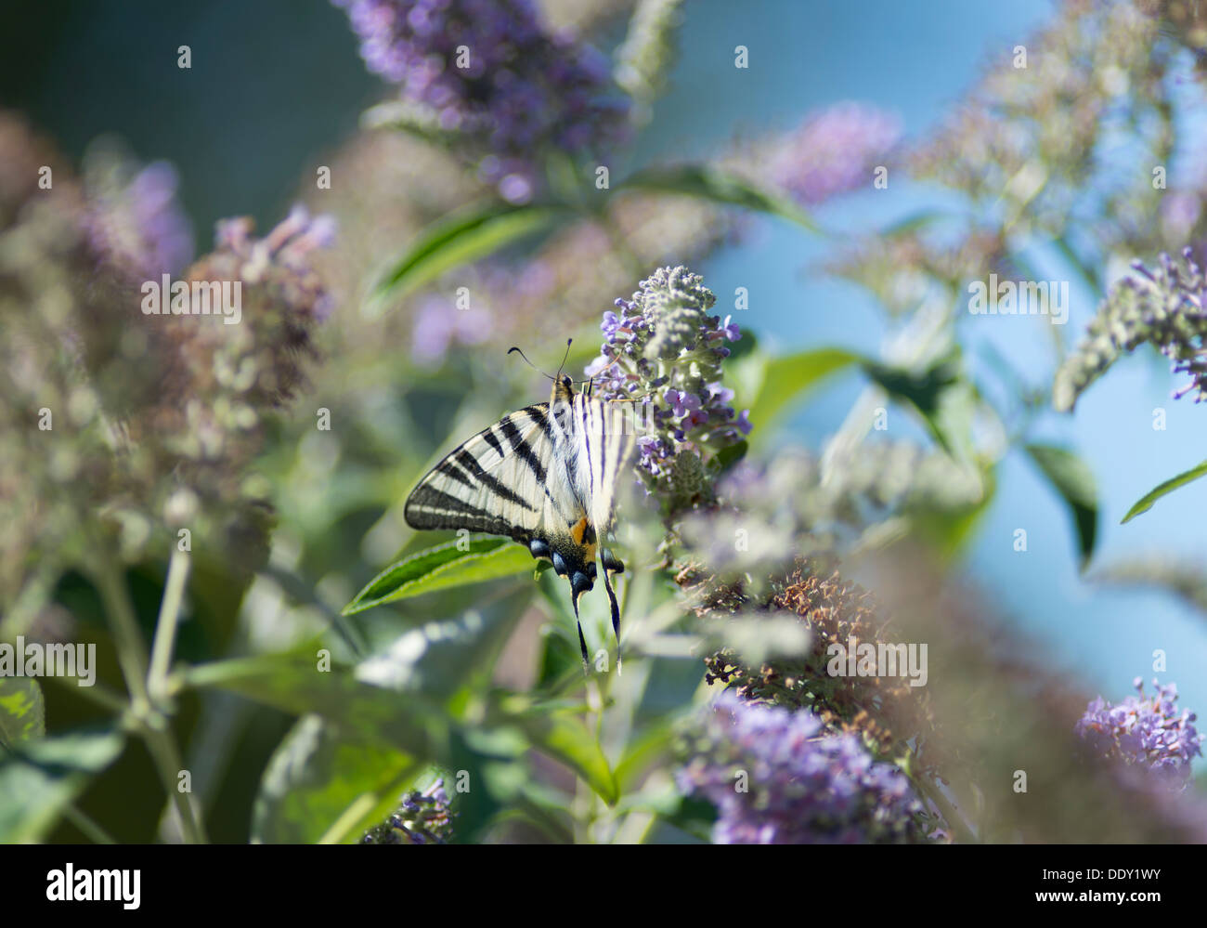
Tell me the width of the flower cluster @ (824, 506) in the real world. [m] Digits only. 0.020
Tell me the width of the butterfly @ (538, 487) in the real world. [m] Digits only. 0.061
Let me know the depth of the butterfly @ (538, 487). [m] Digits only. 0.270
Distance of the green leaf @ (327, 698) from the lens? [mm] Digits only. 232
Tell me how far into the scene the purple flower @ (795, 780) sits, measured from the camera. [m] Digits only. 0.209
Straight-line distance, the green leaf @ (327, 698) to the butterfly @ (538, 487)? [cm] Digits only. 6.1
